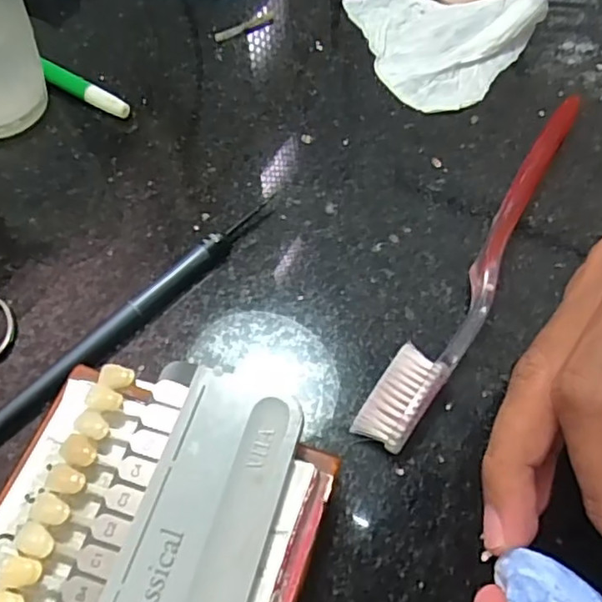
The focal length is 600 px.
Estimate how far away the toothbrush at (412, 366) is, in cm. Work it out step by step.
Edges: (579, 99), (358, 437)
Physical span parallel to the image plane ≈ 16.2 cm
Apparent span = sqrt((579 - 358)^2 + (437 - 99)^2) = 404 px
Depth = focal length * physical span / apparent span = 600 * 16.2 / 404 = 24.1 cm
